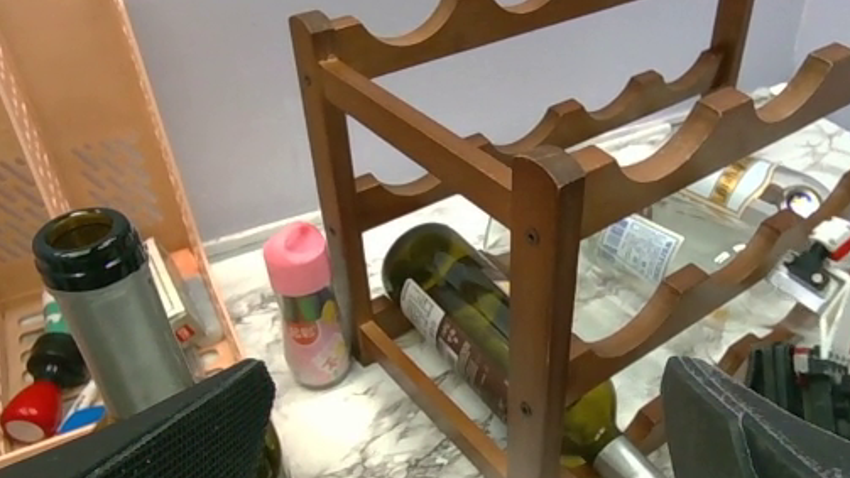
**Question:** Relative to the black cap seen at (88, 247), tell me if the wine bottle seen at (441, 277) is right or left in the image.
**Answer:** right

**Question:** Which way does the wine bottle seen at (441, 277) need to move relative to the camera to reach the black cap seen at (88, 247), farther or closer?
**Answer:** closer

**Question:** For the small pink-capped bottle seen at (296, 252), the stationary target, which direction must the wine bottle seen at (441, 277) be moved horizontally in the image?
**Answer:** left

**Question:** How should the gripper move laterally to back off from the wine rack seen at (555, 190): to the right or to the left?
**Answer:** left

**Question:** On screen, must the wine bottle seen at (441, 277) move down or up to reach the wine rack seen at (555, 190)?
**Answer:** up

**Question:** From the camera's point of view, does the small pink-capped bottle seen at (296, 252) need to move closer or farther to get to the black cap seen at (88, 247)?
**Answer:** closer

